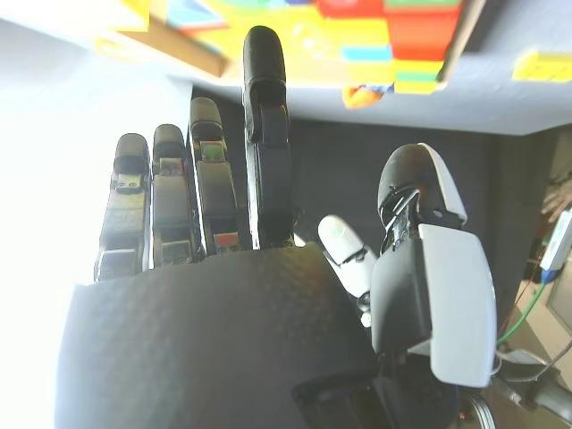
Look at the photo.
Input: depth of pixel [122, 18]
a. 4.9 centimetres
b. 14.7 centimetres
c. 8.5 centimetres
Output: b.
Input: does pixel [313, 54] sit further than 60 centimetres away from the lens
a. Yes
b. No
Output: b.
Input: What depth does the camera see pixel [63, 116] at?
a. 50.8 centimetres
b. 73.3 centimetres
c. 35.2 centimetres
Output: c.
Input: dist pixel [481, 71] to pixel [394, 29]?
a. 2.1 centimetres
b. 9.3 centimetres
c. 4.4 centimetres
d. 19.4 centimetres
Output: d.
